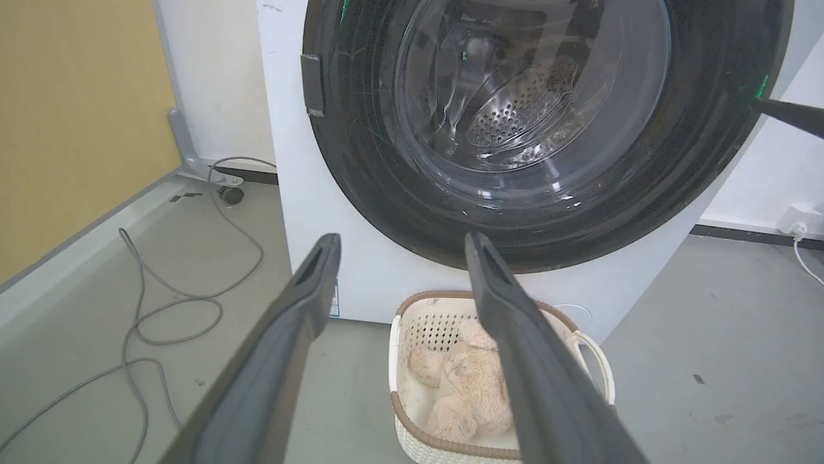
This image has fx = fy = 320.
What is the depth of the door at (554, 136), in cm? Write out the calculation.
True size ≈ 48.9 cm
Opposite edges: (315, 136), (747, 136)
Apparent size = 747 - 315 = 432 px
Depth = focal length × true size / apparent size = 320 × 48.9 / 432 = 36.2 cm
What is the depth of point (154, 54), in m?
0.804
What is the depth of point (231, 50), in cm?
84.8
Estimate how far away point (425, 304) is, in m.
0.542
